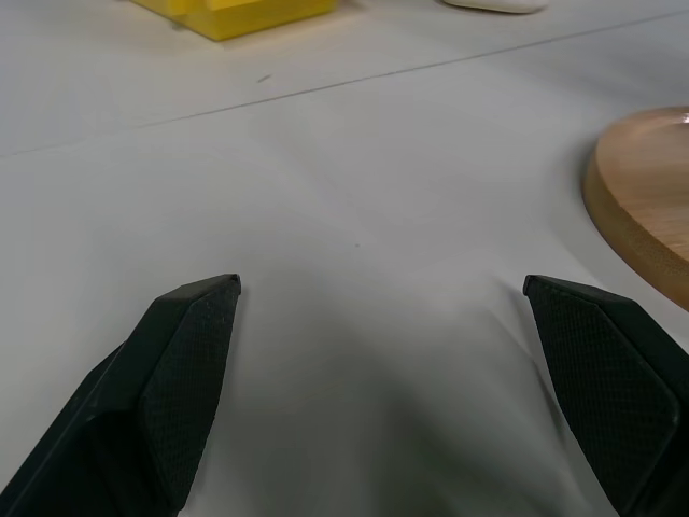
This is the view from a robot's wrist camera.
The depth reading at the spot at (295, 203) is 14.8 centimeters.
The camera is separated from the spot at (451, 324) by 11.3 centimeters.
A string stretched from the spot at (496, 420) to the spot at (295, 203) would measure 9.3 centimeters.
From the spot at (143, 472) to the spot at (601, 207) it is 15.7 centimeters.
